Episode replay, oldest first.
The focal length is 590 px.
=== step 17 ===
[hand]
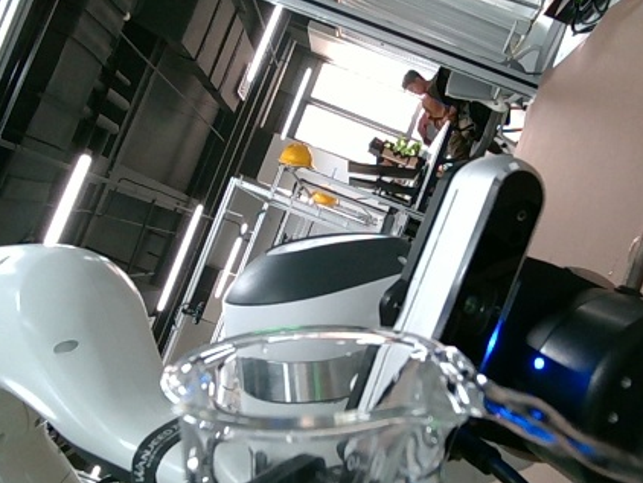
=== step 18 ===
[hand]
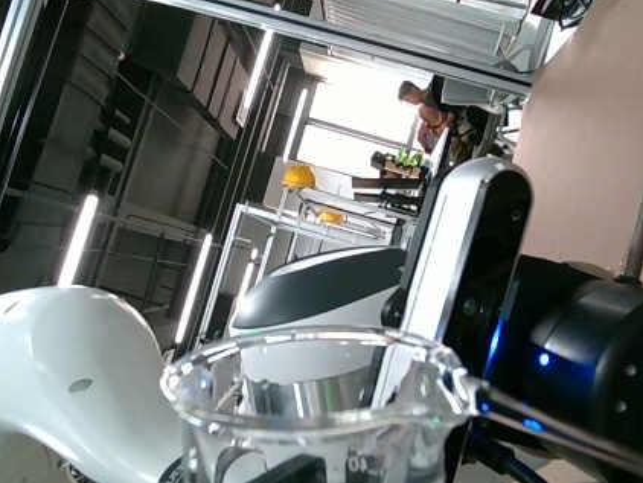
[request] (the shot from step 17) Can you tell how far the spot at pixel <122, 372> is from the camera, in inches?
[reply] Looking through the camera, the spot at pixel <122, 372> is about 13.1 inches away.
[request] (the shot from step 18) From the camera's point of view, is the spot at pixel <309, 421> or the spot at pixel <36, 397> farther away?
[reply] As for the spot at pixel <36, 397> and the spot at pixel <309, 421>, the farther away is the spot at pixel <36, 397>.
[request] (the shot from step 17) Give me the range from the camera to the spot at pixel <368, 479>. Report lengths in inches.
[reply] The camera is separated from the spot at pixel <368, 479> by 3.8 inches.
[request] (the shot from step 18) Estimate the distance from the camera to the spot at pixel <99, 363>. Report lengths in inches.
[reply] Measured from the camera, the spot at pixel <99, 363> is 13.8 inches away.
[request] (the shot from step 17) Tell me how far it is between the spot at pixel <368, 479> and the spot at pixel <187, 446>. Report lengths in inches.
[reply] The spot at pixel <187, 446> lies at a distance from the spot at pixel <368, 479> of about 1.2 inches.
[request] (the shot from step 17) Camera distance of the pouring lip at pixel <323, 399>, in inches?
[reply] By my estimate, the pouring lip at pixel <323, 399> is 4.8 inches from the camera.
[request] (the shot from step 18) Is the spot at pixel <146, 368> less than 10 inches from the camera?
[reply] No
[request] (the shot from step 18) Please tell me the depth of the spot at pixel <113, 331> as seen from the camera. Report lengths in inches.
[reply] The z-distance from the camera to the spot at pixel <113, 331> is 14.4 inches.
